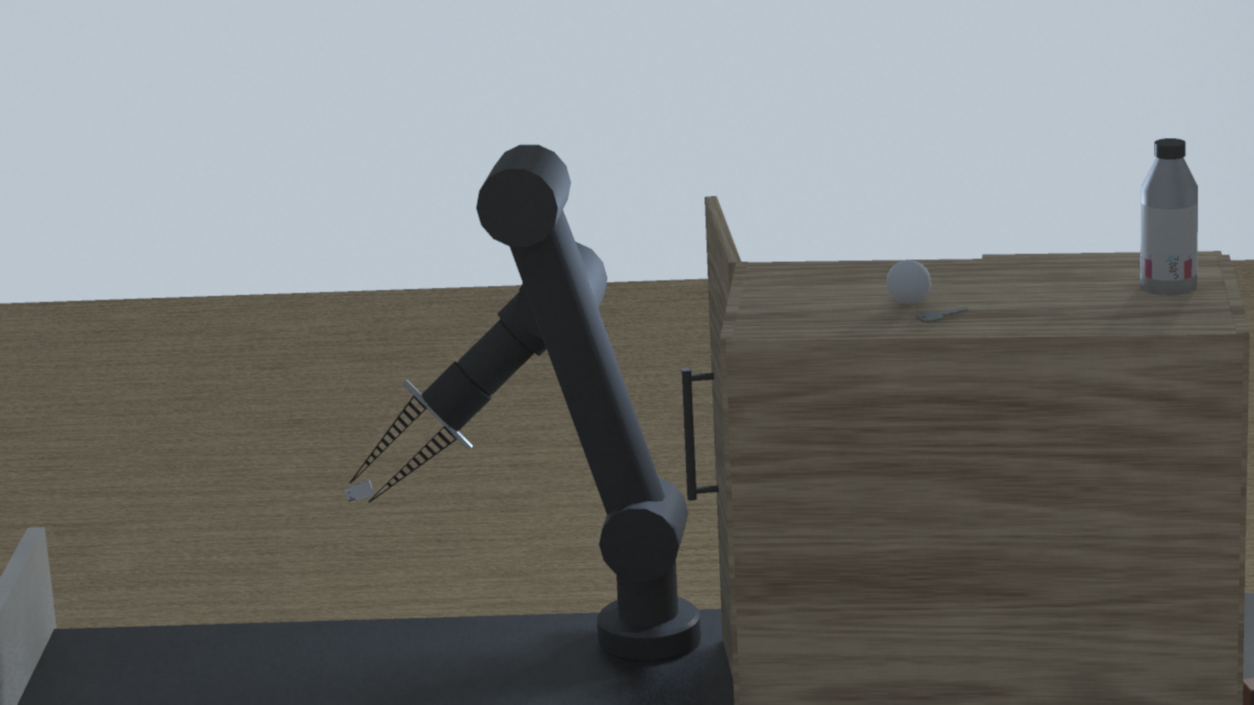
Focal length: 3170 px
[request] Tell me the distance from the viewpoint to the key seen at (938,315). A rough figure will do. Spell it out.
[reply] three hundred one centimetres
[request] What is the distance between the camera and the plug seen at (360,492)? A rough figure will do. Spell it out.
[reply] three hundred fifty-nine centimetres
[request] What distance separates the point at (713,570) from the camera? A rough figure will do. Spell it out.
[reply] six hundred eleven centimetres
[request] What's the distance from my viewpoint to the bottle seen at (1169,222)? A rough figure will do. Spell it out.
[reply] three hundred two centimetres
